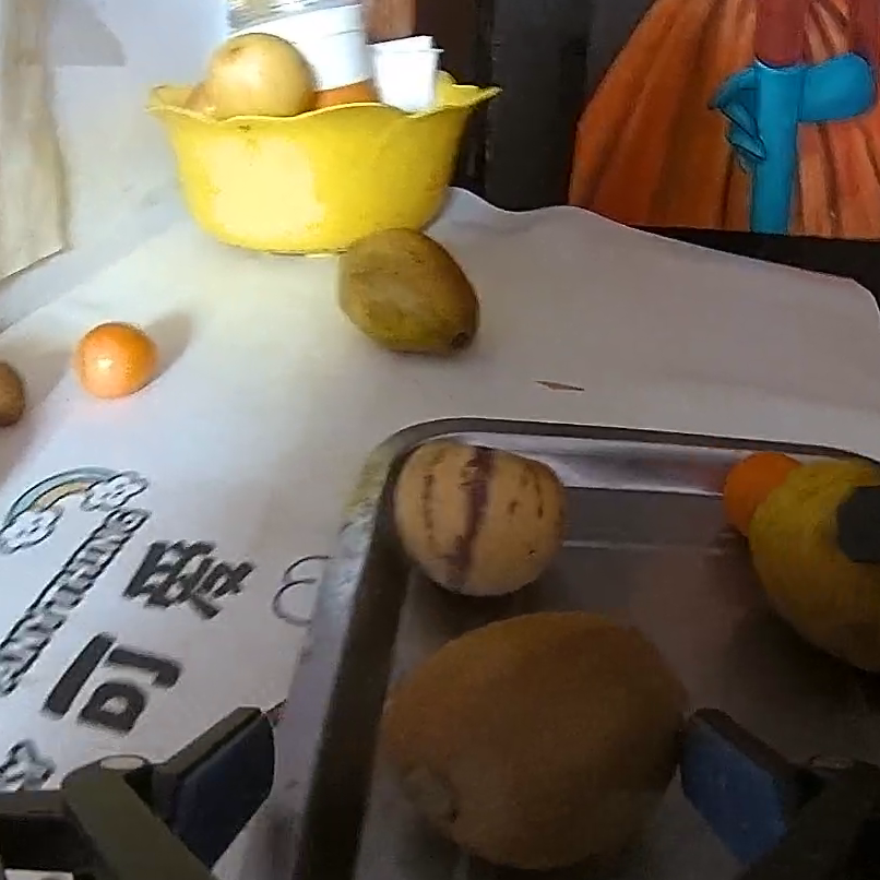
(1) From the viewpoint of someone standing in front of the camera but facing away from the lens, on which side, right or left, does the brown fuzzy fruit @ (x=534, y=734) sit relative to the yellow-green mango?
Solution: Left.
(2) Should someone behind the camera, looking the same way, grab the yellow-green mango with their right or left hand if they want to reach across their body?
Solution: Left.
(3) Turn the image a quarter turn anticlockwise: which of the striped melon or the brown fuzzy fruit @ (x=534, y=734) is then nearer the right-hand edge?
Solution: The brown fuzzy fruit.
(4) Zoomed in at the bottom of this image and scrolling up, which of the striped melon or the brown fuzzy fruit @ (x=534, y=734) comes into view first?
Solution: The brown fuzzy fruit.
